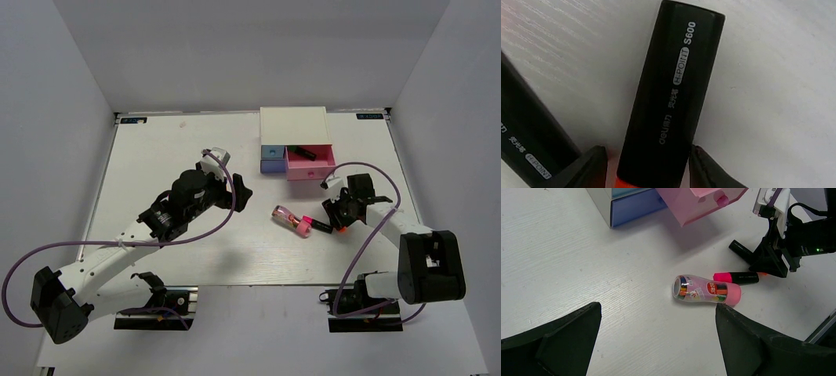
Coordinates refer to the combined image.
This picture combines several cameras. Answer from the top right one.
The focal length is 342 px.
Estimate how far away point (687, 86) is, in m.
0.128
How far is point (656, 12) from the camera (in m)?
0.128
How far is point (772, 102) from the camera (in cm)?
14.4
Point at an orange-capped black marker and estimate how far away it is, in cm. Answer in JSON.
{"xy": [669, 102], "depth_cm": 12.9}
